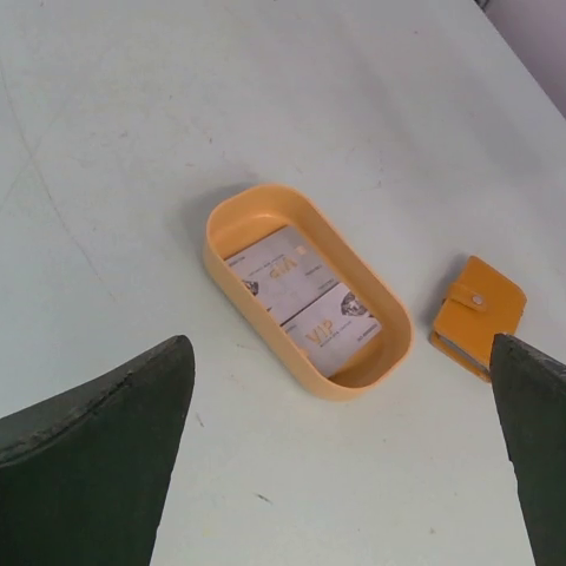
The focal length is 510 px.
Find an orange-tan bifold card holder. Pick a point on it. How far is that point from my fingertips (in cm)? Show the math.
Where the fingertips would meet: at (341, 345), depth: about 14.9 cm
Orange-tan bifold card holder: at (481, 311), depth: about 47.3 cm
Forward = object depth - fingertip depth = 47.3 - 14.9 = 32.4 cm
Right of the fingertips: about 12.7 cm
Down from the fingertips: about 0.7 cm
Straight-line distance = sqrt(forward^2 + right^2 + down^2) = sqrt(32.4^2 + 12.7^2 + 0.7^2) = 34.8 cm
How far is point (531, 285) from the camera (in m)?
0.548
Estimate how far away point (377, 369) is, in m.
0.423
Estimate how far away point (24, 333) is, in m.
0.352
